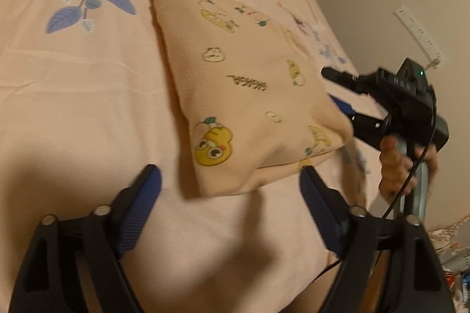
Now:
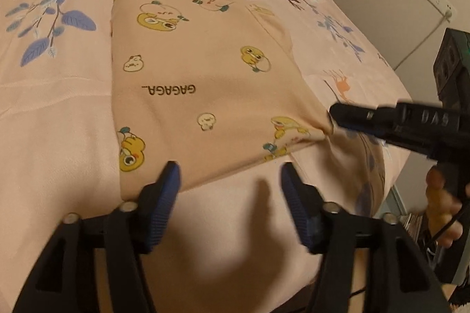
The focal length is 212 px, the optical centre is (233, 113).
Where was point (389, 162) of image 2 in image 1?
[370, 188]
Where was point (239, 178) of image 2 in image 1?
[275, 190]
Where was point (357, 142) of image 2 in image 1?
[350, 167]
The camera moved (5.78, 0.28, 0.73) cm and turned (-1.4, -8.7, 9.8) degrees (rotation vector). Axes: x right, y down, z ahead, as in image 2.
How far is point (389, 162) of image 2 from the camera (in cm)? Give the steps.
In image 1: (370, 188)
Lens distortion: too large to triangulate
Estimated depth ≈ 22.7 cm
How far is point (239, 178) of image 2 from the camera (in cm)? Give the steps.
In image 1: (275, 190)
Lens distortion: too large to triangulate
Estimated depth ≈ 13.5 cm
